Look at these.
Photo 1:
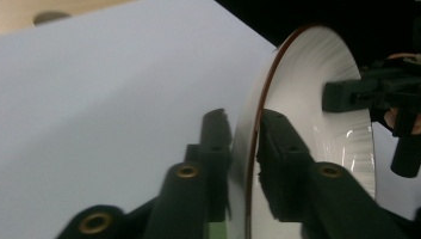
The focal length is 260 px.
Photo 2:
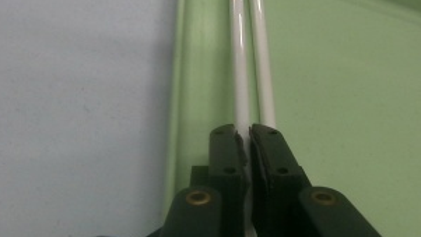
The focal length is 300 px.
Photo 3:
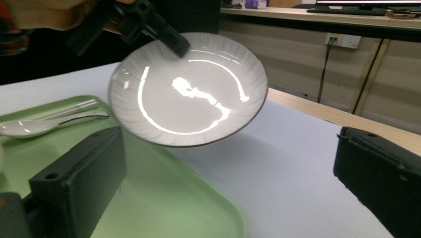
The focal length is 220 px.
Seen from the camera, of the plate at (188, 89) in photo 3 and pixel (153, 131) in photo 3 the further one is the plate at (188, 89) in photo 3.
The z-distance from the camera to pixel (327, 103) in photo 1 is 7.5 inches.
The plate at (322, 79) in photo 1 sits 7.5 inches from the camera.
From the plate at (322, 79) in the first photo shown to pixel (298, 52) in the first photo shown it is 1.5 inches.
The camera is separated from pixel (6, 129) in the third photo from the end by 8.1 inches.
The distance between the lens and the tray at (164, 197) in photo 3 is 8.3 inches.
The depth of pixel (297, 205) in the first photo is 2.9 inches.
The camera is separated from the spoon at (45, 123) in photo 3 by 12.5 inches.
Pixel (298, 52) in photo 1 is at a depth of 6.5 inches.
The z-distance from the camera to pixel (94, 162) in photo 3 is 2.6 inches.
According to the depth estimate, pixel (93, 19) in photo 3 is 10.6 inches from the camera.
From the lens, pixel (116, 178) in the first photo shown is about 8.5 inches away.
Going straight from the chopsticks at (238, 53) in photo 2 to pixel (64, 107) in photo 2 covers 3.2 inches.
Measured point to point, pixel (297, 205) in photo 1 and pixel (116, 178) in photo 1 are 7.0 inches apart.
